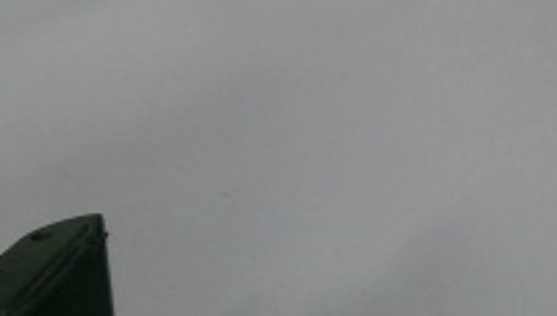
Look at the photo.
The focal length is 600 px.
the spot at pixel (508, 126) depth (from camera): 16.6 centimeters
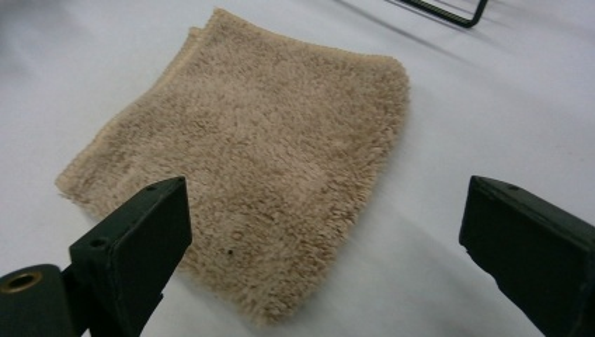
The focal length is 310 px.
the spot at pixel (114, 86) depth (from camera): 19.8 centimeters
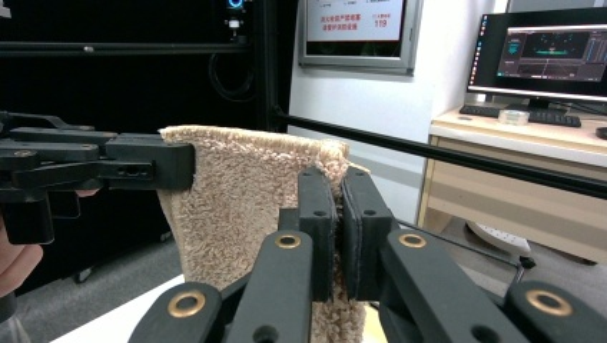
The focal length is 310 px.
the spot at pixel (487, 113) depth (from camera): 130.9 centimeters
